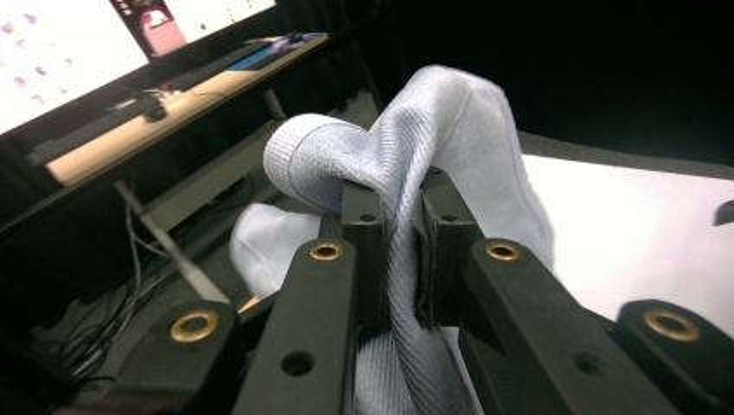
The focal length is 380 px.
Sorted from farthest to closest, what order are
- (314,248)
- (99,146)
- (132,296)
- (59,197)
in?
(132,296) → (99,146) → (59,197) → (314,248)

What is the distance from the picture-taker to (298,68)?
1248 millimetres

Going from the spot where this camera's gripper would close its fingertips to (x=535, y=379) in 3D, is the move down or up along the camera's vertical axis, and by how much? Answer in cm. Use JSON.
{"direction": "down", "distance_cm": 2.2}

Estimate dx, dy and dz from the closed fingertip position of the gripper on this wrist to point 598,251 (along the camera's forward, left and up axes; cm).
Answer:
(31.7, -25.6, -4.8)

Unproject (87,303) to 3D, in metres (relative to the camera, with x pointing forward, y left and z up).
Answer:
(1.809, 1.357, -0.465)

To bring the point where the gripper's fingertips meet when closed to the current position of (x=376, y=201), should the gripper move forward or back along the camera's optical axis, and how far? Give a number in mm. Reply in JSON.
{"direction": "back", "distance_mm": 20}

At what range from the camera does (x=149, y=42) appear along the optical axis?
4.547 ft

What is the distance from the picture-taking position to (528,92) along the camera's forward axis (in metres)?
1.12

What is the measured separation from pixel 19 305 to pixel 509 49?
85.90 inches

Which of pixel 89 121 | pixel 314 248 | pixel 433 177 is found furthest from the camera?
pixel 89 121

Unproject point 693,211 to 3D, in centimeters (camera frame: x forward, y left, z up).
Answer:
(43.1, -37.8, -0.4)

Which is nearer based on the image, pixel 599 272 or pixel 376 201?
pixel 376 201

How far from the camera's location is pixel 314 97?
2.48 metres

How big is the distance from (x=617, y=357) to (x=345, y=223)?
53 mm

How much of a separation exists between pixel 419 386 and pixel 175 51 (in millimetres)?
1694

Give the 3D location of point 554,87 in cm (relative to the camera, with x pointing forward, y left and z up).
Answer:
(104.1, -52.4, 33.7)

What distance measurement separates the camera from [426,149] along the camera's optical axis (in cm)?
10.0

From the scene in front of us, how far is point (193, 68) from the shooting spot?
1.52 m

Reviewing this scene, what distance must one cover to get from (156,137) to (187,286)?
92.4cm

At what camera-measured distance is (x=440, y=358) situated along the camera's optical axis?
0.09m

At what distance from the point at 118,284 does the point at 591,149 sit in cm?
209.1

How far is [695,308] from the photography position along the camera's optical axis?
0.35m

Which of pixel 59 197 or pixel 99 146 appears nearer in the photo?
pixel 59 197

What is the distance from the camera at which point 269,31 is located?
1.87 meters

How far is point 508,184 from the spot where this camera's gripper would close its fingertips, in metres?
0.05

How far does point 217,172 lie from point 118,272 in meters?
0.72

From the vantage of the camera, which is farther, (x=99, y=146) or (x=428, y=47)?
(x=428, y=47)
